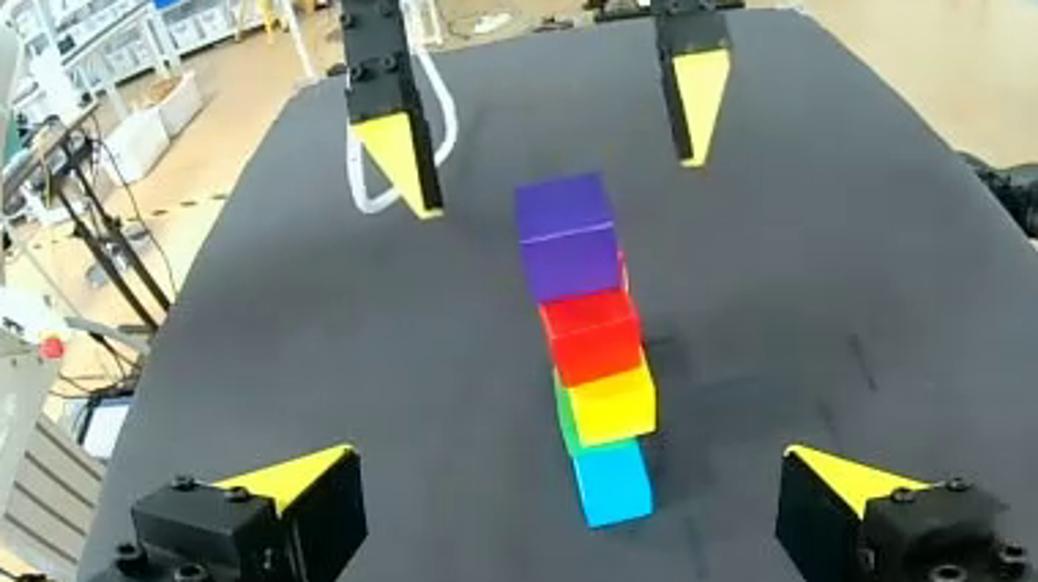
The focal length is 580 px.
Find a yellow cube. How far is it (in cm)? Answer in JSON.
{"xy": [613, 408], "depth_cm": 20.3}
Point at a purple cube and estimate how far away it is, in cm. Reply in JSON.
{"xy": [569, 258], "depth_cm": 18.2}
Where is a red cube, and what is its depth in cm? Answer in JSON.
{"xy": [594, 329], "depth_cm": 18.7}
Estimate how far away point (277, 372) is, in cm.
33.4
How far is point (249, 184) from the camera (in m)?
0.515
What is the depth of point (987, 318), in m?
0.301
